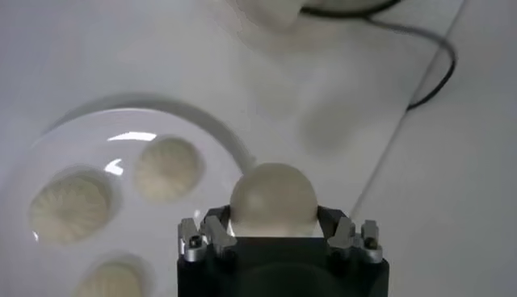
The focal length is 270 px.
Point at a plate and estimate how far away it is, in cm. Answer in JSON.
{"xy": [56, 137], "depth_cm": 33.9}
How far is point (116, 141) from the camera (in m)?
0.366
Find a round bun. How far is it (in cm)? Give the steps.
Position in the image: (273, 199)
Edges: (230, 199), (317, 199)
Span in the image = 317 − 230 = 87 px
True span ≈ 7.7 cm
Distance = focal length × true span / span in the image = 270 × 7.7 / 87 = 23.9 cm
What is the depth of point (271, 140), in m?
0.435
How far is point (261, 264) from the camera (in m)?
0.138
